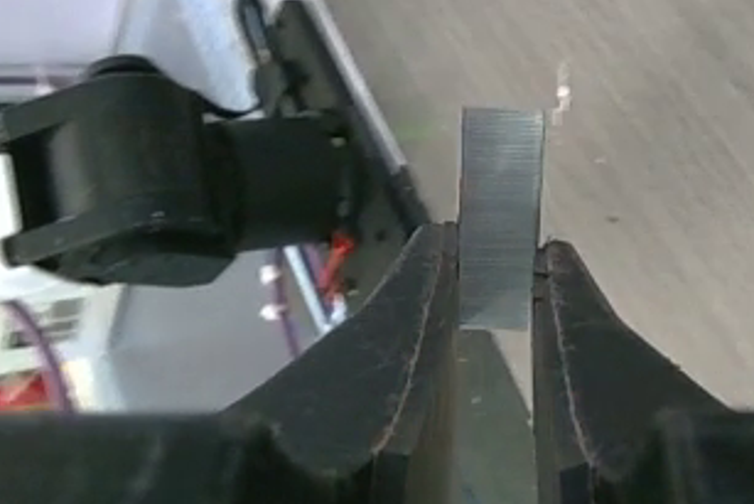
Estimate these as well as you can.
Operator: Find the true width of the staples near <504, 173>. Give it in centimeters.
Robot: roughly 1.2 cm
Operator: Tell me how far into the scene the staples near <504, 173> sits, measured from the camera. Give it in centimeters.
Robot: Depth: 14.9 cm.
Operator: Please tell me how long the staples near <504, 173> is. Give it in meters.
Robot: Roughly 0.034 m.
